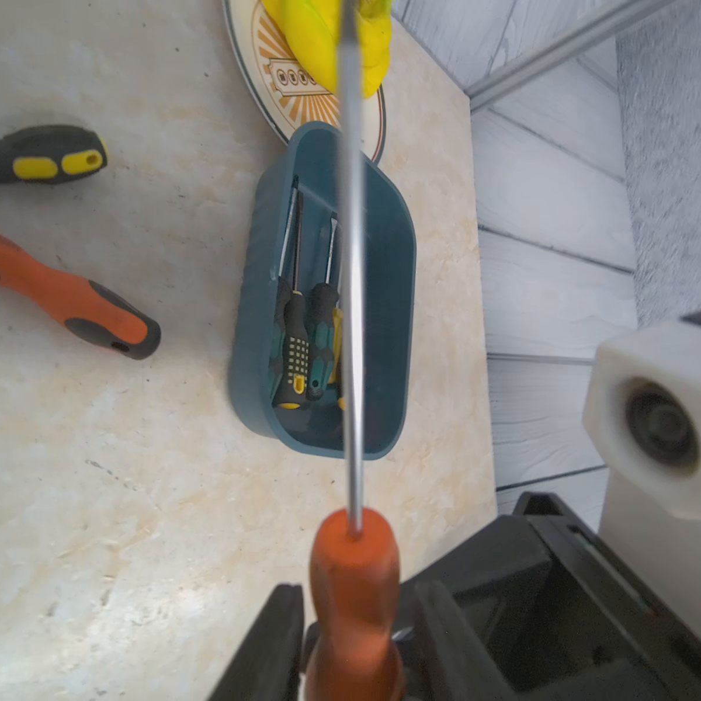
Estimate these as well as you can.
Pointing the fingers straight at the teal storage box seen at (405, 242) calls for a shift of 60 mm right and 15 mm up.
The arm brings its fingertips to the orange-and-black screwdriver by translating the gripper 153 mm left, 29 mm up and 139 mm forward.
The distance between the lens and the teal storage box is 395 mm.
